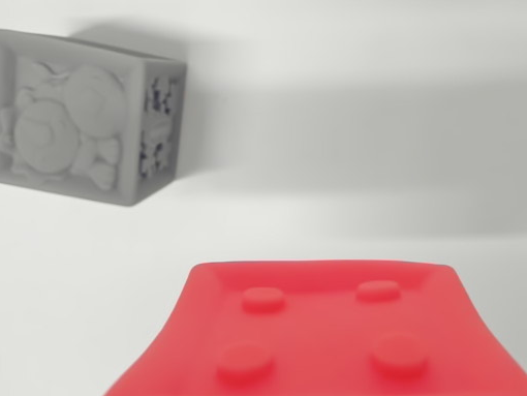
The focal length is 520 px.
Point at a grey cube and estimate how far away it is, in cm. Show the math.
Position in the image: (91, 111)
Edges: (75, 195), (94, 43)
Size in pixels = sqrt((94 - 75)**2 + (195 - 43)**2) = 153 px
True size ~ 5.4 cm
Distance from the camera = focal length * true size / size in pixels = 520 * 5.4 / 153 = 18.4 cm
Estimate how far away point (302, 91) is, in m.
0.23
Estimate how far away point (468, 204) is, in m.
0.25
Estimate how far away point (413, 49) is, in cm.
22.7
